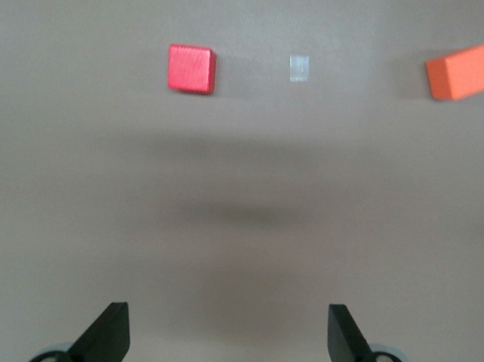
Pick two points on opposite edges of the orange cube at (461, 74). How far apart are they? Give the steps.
Actual size: about 5.3 cm
Edge pixels: (455, 51), (467, 96)
Apparent size = sqrt((467 - 455)^2 + (96 - 51)^2) = 47 px
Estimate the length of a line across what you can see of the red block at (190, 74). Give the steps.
Actual size: about 5.0 cm
Edge pixels: (189, 91), (193, 46)
Apparent size = sqrt((193 - 189)^2 + (91 - 46)^2) = 45 px
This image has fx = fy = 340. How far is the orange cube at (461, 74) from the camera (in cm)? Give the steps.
Depth = focal length * actual size / apparent size = 340 * 5.3 / 47 = 38.3 cm
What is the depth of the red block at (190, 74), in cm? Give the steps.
Depth = focal length * actual size / apparent size = 340 * 5.0 / 45 = 37.8 cm
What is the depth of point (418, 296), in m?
0.524
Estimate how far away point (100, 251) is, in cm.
50.7
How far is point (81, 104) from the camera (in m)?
0.444
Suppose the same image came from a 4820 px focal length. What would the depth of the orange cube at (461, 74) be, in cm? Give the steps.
Depth = focal length * actual size / apparent size = 4820 * 5.3 / 47 = 543.5 cm
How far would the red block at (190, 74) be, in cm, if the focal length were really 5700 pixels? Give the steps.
Depth = focal length * actual size / apparent size = 5700 * 5.0 / 45 = 633.3 cm
